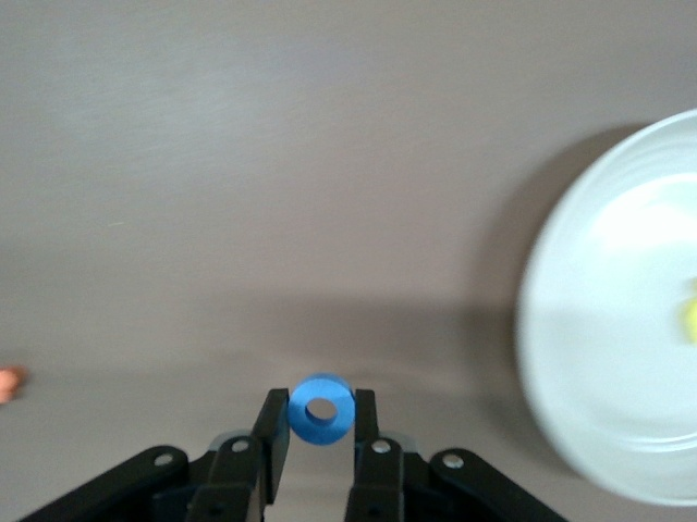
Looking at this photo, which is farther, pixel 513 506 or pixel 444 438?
pixel 444 438

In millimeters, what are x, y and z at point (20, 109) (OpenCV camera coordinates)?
(-149, -69, 188)

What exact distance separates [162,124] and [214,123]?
0.023 meters

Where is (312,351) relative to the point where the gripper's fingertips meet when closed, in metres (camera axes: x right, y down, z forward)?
(-0.009, -0.015, 0.049)

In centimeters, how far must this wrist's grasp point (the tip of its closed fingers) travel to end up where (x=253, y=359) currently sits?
6.1

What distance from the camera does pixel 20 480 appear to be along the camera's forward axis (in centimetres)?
20.6

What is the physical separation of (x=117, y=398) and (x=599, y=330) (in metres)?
0.248

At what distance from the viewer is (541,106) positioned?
8.19 inches

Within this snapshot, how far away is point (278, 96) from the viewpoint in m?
0.198

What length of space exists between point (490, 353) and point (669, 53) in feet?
0.580

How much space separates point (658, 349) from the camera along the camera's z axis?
224mm

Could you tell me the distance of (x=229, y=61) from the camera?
0.194 m

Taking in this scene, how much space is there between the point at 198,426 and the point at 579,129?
9.60 inches

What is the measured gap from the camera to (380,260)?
0.689ft

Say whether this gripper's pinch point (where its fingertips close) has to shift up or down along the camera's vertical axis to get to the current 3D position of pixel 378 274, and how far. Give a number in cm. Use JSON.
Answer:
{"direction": "up", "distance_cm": 5.4}

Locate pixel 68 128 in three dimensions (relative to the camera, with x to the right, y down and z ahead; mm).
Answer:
(-130, -61, 191)

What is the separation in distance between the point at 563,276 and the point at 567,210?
0.036 metres

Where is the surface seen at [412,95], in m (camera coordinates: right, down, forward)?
(0.029, -0.081, 0.203)

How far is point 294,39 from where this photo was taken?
19.5 centimetres

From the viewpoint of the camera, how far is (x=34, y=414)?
0.666 feet

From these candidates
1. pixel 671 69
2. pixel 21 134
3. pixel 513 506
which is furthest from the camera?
pixel 671 69

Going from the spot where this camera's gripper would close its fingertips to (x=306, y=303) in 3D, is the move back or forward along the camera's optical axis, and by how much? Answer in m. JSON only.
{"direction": "forward", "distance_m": 0.046}

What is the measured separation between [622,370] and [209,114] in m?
0.248

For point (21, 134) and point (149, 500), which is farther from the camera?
point (21, 134)

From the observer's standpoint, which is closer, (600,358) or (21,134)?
(21,134)

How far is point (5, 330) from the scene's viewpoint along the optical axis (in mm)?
198

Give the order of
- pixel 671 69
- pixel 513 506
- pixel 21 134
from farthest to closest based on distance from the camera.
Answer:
pixel 671 69
pixel 21 134
pixel 513 506
